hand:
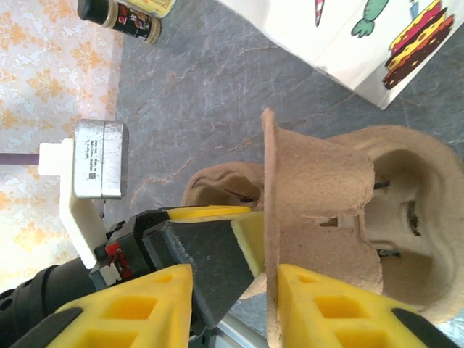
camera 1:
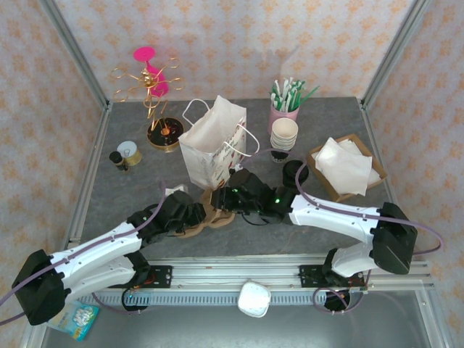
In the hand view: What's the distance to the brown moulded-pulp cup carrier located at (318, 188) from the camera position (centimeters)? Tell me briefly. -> The brown moulded-pulp cup carrier located at (318, 188) sits about 12.6 cm away.
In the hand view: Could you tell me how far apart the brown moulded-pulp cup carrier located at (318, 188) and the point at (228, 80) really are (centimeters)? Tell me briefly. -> Close to 23.0 cm.
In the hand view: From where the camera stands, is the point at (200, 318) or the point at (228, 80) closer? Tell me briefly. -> The point at (200, 318) is closest.
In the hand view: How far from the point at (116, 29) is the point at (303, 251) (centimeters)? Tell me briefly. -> 40.9 cm
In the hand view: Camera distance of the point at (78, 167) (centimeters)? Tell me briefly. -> I'd estimate 14.7 cm.
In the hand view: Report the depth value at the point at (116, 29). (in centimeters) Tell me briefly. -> Maybe 39.6 cm.
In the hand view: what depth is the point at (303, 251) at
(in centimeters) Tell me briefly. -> Roughly 12.8 cm.
